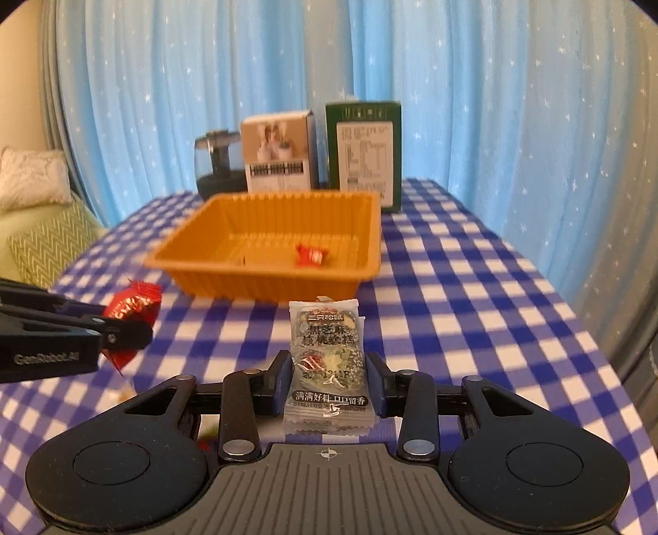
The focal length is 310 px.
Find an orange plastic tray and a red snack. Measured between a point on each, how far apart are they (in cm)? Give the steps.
Orange plastic tray: at (234, 250), depth ~ 45.2 cm
Red snack: at (307, 255), depth ~ 38.0 cm
Gap in the image plane ~ 11.9 cm
Depth gap = 45.2 - 38.0 = 7.2 cm
Straight-line distance = sqrt(gap in the image plane**2 + depth gap**2) = sqrt(11.9**2 + 7.2**2) = 13.9 cm
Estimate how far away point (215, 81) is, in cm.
74.3
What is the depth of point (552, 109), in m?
0.543
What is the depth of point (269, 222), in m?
0.474
